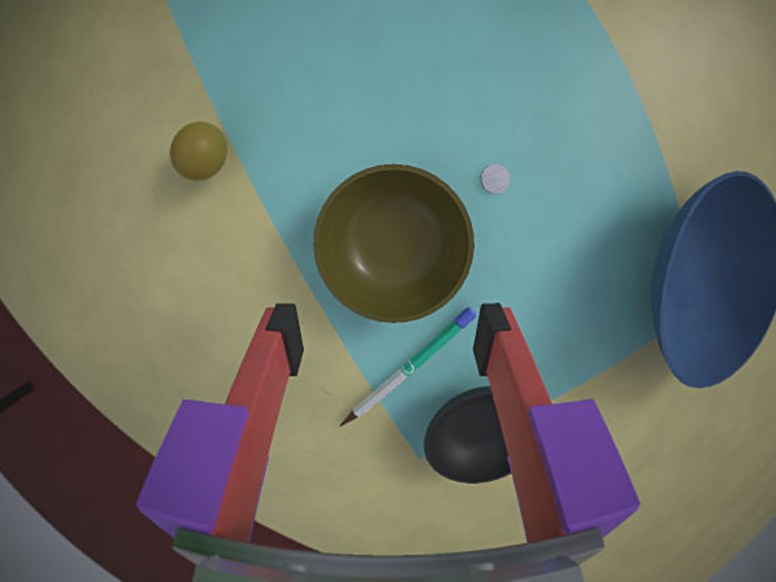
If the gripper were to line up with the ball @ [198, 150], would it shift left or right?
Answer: Left
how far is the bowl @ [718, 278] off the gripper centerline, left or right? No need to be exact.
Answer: 0.27 meters right
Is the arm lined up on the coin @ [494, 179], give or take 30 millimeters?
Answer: No
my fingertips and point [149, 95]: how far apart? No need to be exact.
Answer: About 0.24 meters
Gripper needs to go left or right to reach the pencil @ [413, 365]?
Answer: Right
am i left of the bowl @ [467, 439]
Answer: Yes
